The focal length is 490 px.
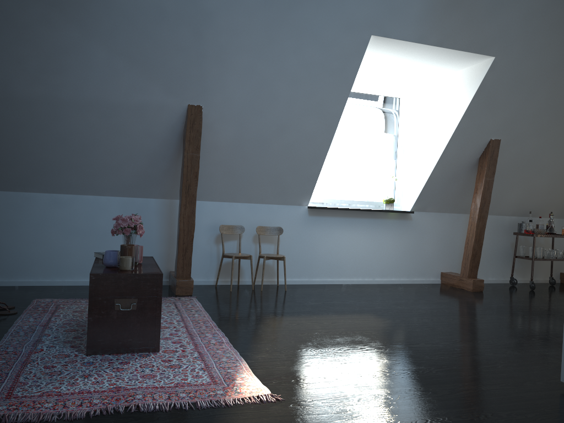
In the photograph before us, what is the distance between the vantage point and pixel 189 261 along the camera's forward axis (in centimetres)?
496

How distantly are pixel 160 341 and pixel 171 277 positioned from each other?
195 centimetres

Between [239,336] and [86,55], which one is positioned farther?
[86,55]

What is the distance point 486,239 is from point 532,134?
5.26ft

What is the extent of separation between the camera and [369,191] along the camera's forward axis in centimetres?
2255

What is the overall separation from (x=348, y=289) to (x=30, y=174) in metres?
3.62

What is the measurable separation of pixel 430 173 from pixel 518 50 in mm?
1647

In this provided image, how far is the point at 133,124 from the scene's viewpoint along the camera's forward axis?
15.4 ft

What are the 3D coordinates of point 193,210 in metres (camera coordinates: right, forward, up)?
(-0.89, 4.87, 0.01)

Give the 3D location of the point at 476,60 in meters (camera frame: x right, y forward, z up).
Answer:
(2.07, 5.18, 1.60)

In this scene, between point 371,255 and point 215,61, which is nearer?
point 215,61

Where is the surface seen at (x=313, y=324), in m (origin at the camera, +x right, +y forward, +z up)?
(0.25, 3.93, -0.91)

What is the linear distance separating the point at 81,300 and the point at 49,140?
5.06 feet

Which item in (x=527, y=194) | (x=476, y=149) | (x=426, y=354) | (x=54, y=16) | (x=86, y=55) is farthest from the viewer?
(x=527, y=194)

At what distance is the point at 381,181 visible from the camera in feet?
74.3

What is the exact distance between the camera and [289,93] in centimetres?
483

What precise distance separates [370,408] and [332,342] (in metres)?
1.12

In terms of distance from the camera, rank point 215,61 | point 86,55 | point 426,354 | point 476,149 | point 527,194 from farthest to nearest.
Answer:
point 527,194, point 476,149, point 215,61, point 86,55, point 426,354

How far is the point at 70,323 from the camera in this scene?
3.59 meters

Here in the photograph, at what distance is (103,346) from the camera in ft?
9.59

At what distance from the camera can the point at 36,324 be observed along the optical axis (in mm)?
3506

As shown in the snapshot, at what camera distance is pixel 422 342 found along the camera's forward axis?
11.7ft
